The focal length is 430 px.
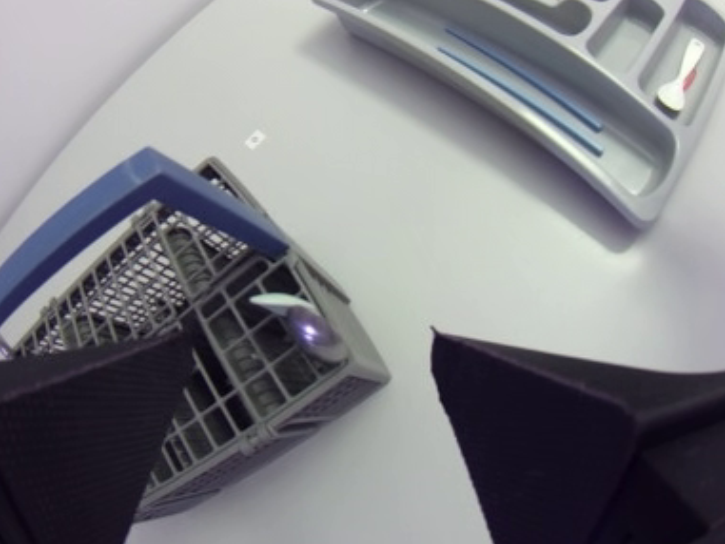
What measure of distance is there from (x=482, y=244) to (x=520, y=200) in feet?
0.149

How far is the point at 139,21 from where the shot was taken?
0.445 metres

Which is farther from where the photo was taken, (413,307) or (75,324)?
(413,307)

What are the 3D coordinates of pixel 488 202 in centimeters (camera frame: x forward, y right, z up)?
(31.0, 9.4, 5.0)

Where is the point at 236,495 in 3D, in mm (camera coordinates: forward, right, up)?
(289, -90, -173)

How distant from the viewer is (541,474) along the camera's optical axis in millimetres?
69

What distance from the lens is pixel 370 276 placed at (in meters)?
0.316

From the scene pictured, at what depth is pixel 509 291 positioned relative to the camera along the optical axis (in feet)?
0.946

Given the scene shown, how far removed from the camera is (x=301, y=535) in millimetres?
270

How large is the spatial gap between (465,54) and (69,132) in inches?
20.45

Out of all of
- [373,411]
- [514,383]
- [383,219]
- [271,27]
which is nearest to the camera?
[514,383]

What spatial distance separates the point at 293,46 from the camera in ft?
1.344

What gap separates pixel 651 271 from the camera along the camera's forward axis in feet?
0.866

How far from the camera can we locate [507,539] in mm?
79

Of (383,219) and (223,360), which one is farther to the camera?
(383,219)

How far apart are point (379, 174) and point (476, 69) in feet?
0.432

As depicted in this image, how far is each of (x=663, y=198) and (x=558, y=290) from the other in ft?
0.332

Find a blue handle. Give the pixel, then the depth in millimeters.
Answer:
[162, 191], 129 millimeters
